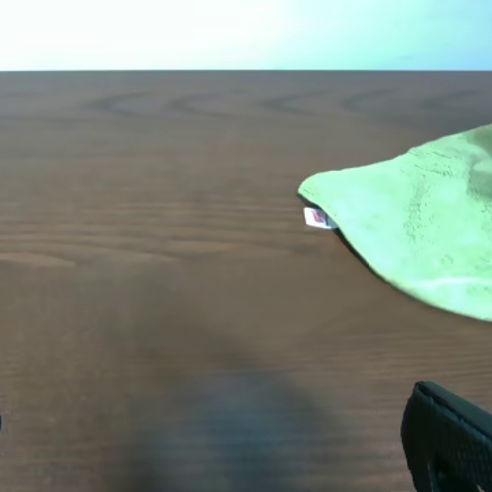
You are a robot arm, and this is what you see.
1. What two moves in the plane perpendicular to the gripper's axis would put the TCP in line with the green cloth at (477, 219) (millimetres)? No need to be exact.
223 to the right, then 63 down
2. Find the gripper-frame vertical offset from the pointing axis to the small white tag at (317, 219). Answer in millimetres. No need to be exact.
70 down
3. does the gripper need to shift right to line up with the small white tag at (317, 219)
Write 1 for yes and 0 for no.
1
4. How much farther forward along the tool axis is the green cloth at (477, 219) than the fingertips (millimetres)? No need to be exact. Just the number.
254
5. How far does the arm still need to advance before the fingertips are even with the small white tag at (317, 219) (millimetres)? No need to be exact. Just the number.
271
